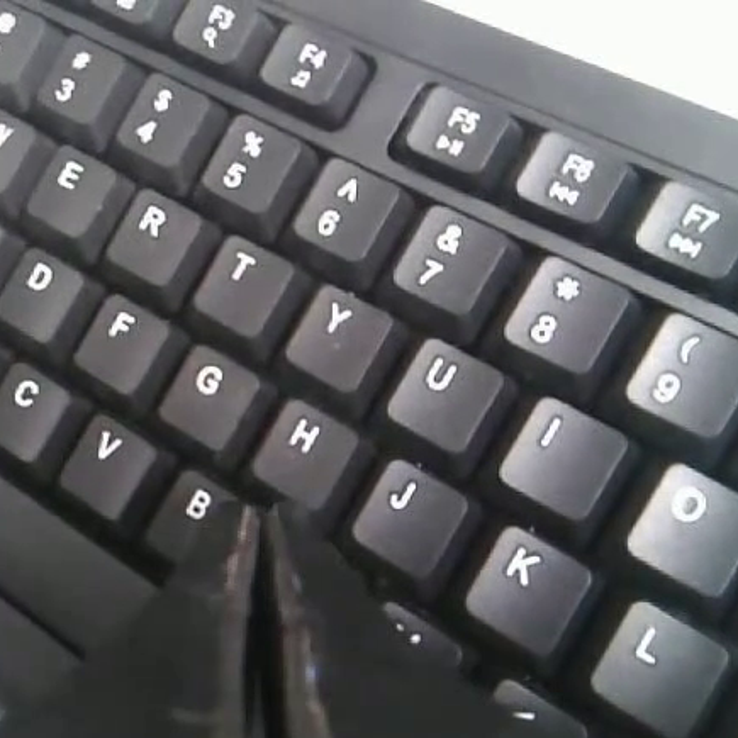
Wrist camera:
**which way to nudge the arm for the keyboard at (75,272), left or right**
Left.

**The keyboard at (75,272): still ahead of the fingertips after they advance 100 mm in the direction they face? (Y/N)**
N.

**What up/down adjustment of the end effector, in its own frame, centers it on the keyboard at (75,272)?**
Up by 38 mm.

